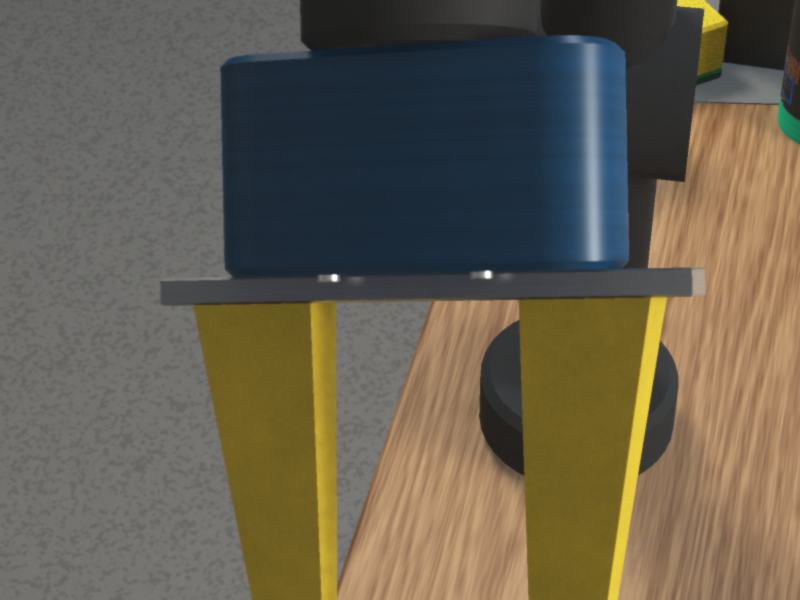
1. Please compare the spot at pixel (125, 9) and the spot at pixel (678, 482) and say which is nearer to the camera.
the spot at pixel (678, 482)
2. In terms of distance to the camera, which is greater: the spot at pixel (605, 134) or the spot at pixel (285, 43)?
the spot at pixel (285, 43)
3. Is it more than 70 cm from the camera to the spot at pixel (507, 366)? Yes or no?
yes
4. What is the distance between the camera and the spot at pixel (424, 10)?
40.5 cm
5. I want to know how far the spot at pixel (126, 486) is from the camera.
175.9 cm
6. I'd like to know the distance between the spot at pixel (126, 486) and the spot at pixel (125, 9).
72.9 cm
